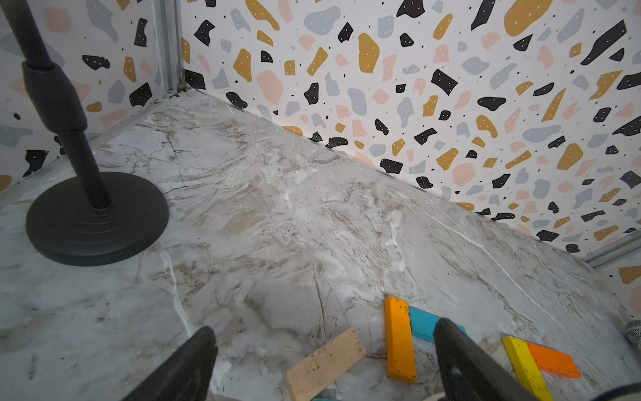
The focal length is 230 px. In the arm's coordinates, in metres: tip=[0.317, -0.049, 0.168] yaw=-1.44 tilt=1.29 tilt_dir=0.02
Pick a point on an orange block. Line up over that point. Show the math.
Orange block: at (401, 365)
Spot straight below the gripper: (252, 399)
Offset right in the image ~ 0.157 m
Offset up in the image ~ 0.033 m
Image right, in the arm's axes = (cos(yaw), sin(yaw)) = (cos(-1.44), sin(-1.44)) = (0.130, -0.991)
Image up, in the arm's axes = (-sin(yaw), cos(yaw)) = (0.991, 0.130)
Move = offset right * image right + offset up * image up = 0.157 * (0.130, -0.991) + 0.033 * (0.991, 0.130) = (0.053, -0.151) m
Goal = tip + move = (0.317, -0.049) + (0.053, -0.151) = (0.370, -0.200) m
Length of the move = sqrt(0.053**2 + (-0.151)**2) = 0.160 m
Lined up before moving (within 0.02 m)? 0.160 >= 0.02, so no
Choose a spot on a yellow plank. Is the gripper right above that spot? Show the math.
Yellow plank: at (528, 373)
Spot straight below the gripper: (252, 399)
Offset right in the image ~ 0.361 m
Offset up in the image ~ 0.039 m
Image right, in the arm's axes = (cos(yaw), sin(yaw)) = (cos(-1.44), sin(-1.44)) = (0.130, -0.991)
Image up, in the arm's axes = (-sin(yaw), cos(yaw)) = (0.991, 0.130)
Move = offset right * image right + offset up * image up = 0.361 * (0.130, -0.991) + 0.039 * (0.991, 0.130) = (0.086, -0.353) m
Goal = tip + move = (0.317, -0.049) + (0.086, -0.353) = (0.403, -0.402) m
Length of the move = sqrt(0.086**2 + (-0.353)**2) = 0.363 m
Lined up (within 0.02 m)? 0.363 >= 0.02, so no
